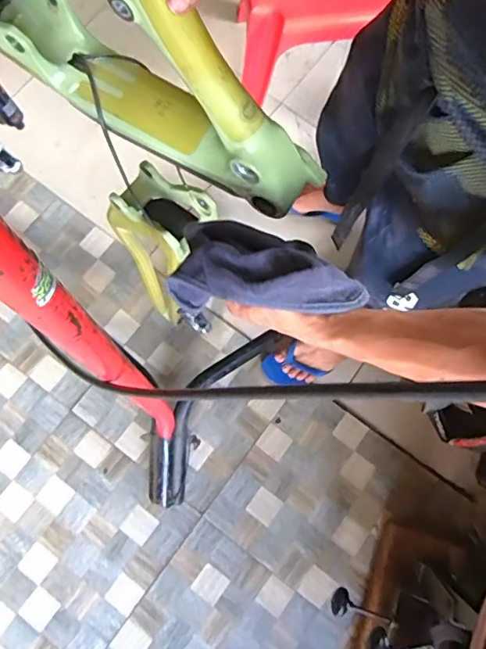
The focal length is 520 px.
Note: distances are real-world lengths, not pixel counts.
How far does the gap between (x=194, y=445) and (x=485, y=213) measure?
2.963 feet

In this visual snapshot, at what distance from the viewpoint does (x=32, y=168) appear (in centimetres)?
140.0

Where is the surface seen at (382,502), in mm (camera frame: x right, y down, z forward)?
(322, 411, 1202)

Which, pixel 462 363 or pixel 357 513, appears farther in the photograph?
pixel 357 513

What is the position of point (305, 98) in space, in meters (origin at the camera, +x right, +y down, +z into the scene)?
(0.174, -0.624, 1.442)

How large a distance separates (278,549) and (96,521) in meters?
0.412

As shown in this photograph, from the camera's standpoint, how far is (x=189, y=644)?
110.7 cm

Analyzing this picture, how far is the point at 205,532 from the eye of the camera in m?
1.177

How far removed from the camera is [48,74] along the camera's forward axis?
22.82 inches

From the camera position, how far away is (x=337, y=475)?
1.201 meters

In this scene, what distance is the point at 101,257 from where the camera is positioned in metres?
1.331

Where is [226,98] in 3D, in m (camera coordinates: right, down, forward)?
(-0.016, -0.210, 0.484)

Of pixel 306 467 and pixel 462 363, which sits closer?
pixel 462 363

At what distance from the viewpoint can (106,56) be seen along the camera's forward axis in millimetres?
593

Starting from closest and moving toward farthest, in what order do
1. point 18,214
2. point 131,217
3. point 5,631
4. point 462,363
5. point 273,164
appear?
point 462,363 → point 273,164 → point 131,217 → point 5,631 → point 18,214

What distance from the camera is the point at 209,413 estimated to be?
1.230 metres

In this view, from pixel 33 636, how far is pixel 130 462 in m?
0.402

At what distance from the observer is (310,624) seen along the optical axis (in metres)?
1.123

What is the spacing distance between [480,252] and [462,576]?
2.998 feet

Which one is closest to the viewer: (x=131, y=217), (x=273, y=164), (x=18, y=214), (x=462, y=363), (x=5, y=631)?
(x=462, y=363)

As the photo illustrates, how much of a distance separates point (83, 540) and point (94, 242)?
0.719 meters

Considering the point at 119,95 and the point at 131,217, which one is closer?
the point at 119,95

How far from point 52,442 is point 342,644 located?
77.9 cm
